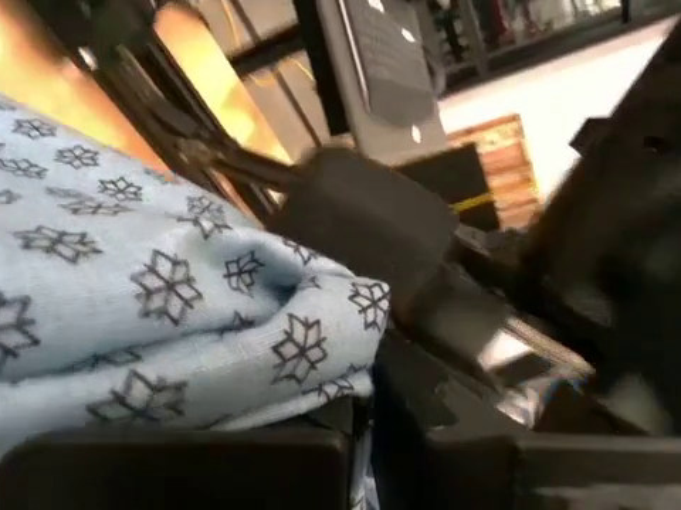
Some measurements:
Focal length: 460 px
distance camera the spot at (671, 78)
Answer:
Approximately 12.4 centimeters.
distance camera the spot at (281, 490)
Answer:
Approximately 3.7 centimeters.
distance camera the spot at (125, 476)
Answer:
Approximately 3.6 centimeters.
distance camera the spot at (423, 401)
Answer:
Approximately 6.8 centimeters.
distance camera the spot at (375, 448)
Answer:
Approximately 8.5 centimeters.
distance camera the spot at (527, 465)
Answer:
Approximately 3.9 centimeters.
